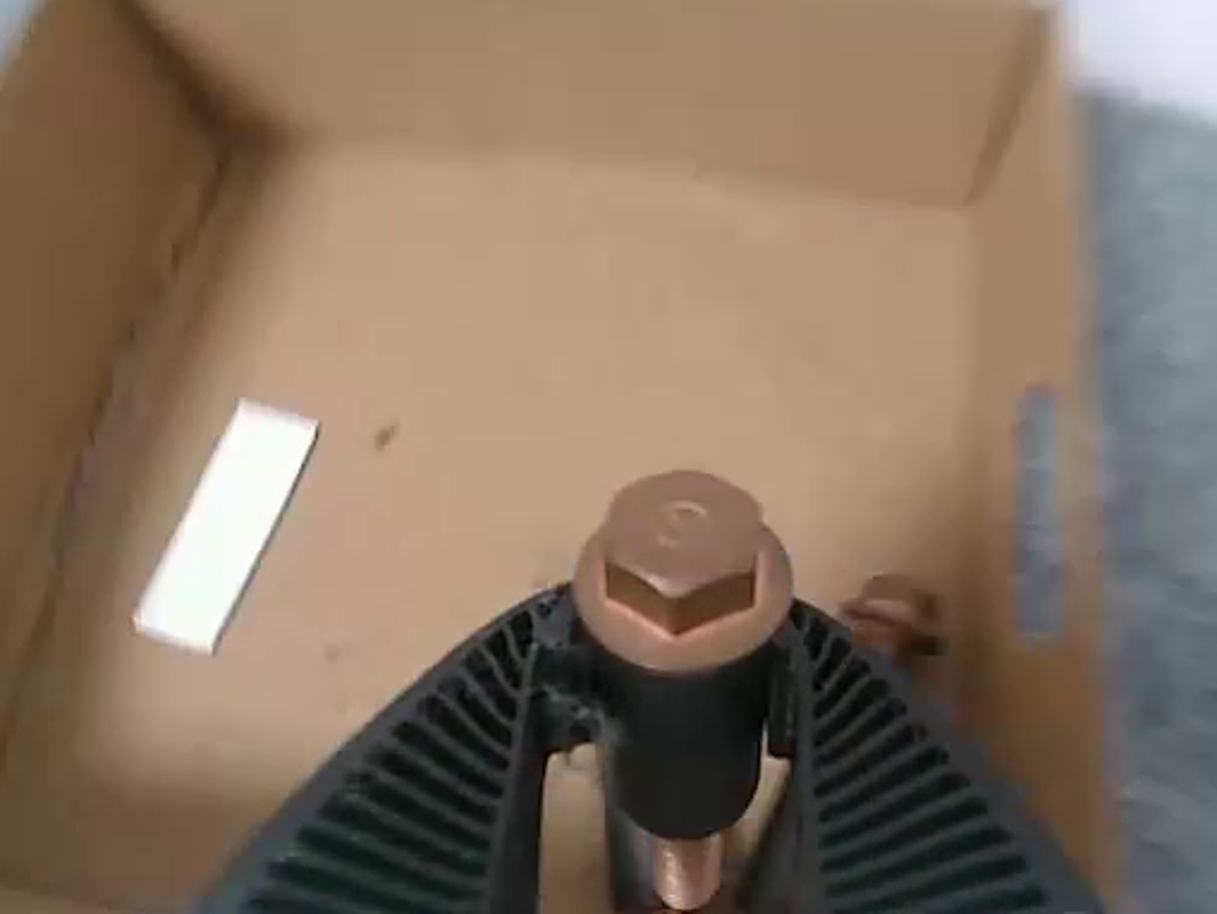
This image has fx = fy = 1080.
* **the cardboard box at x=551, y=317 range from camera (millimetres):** 248
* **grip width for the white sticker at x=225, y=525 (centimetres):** 2
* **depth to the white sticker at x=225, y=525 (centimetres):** 23
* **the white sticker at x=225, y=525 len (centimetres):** 5
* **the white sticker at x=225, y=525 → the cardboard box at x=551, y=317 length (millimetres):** 82
